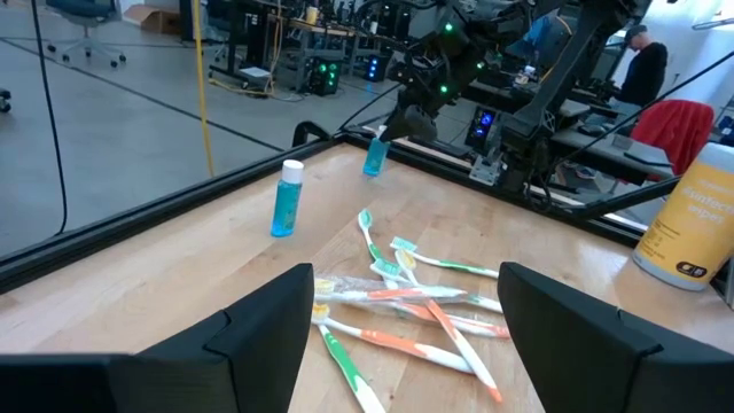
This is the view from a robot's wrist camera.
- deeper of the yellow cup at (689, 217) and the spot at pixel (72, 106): The spot at pixel (72, 106)
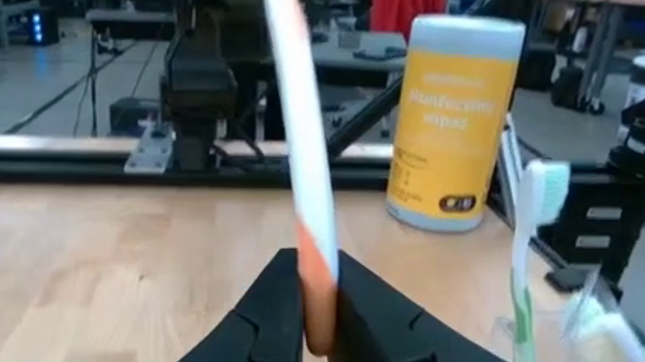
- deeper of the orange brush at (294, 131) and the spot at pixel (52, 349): The spot at pixel (52, 349)
